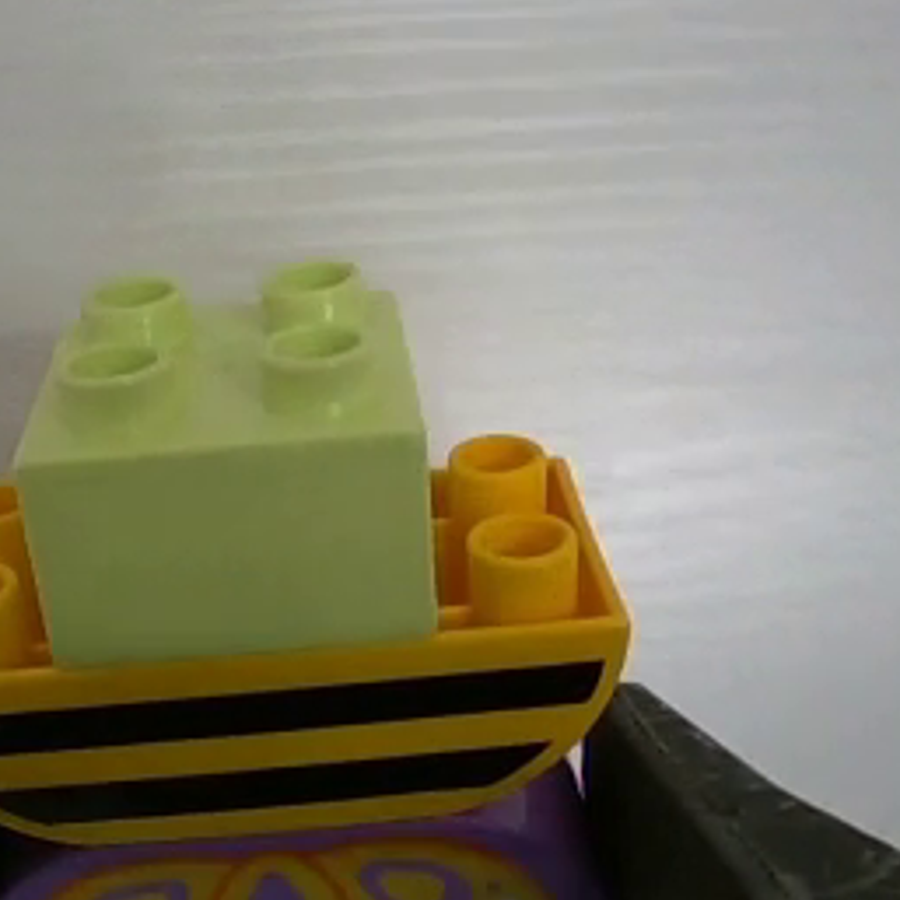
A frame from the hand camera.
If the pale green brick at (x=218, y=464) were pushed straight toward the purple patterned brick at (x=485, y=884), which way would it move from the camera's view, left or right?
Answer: right
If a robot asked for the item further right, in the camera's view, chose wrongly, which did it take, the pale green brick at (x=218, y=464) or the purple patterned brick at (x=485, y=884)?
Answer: the pale green brick
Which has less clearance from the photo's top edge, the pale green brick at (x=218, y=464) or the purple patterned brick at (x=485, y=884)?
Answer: the pale green brick
